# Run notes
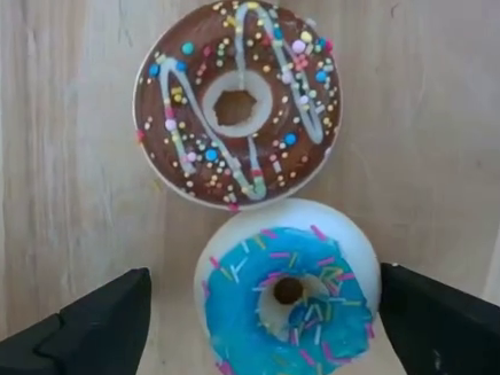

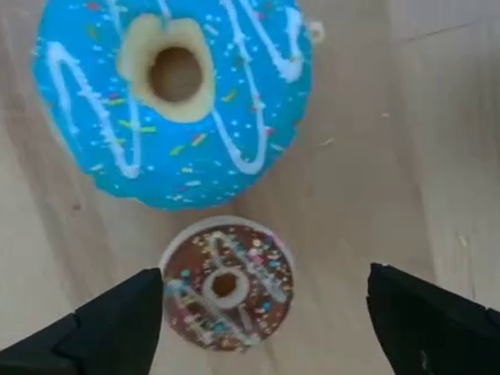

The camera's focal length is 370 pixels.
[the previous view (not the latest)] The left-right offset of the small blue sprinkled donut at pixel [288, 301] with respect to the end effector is 0.006 meters right.
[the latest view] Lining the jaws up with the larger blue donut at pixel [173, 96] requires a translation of 0.027 meters left and 0.049 meters up.
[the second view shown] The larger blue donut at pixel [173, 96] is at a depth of 0.118 meters.
